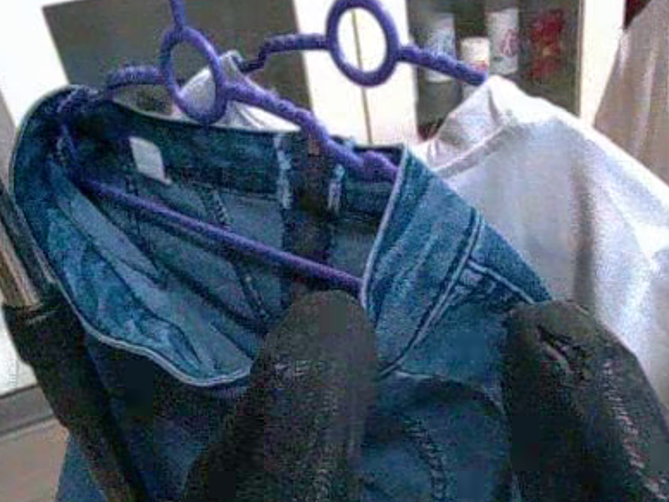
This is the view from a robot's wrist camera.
**What depth would a depth sensor at the camera report for the surface at (x=268, y=375)? [m] Just the number.**
0.075

**What depth would a depth sensor at the camera report for the surface at (x=123, y=152)? [m] Just the number.**
0.373

**What depth would a depth sensor at the camera report for the surface at (x=592, y=283)? [m] Just the number.**
0.298

**What depth would a depth sensor at the camera report for the surface at (x=364, y=176)? [m] Just the number.**
0.295

**What depth would a depth sensor at the camera report for the surface at (x=604, y=18)? [m] Just the number.**
0.848

**What depth would a depth sensor at the camera report for the surface at (x=402, y=223)? [m] Just the number.**
0.239

